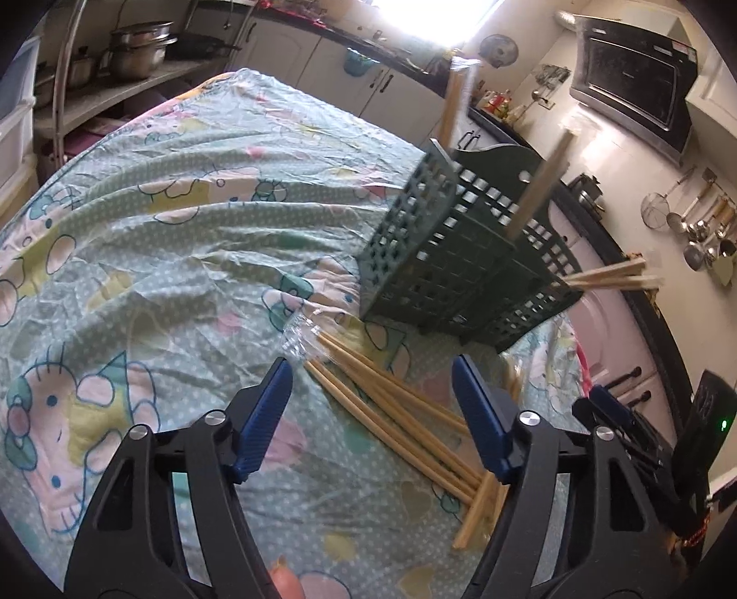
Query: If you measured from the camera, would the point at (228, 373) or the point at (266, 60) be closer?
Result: The point at (228, 373) is the nearer one.
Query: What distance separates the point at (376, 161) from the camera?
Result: Depth: 15.7 inches.
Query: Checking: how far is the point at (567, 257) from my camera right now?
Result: Approximately 8.9 inches.
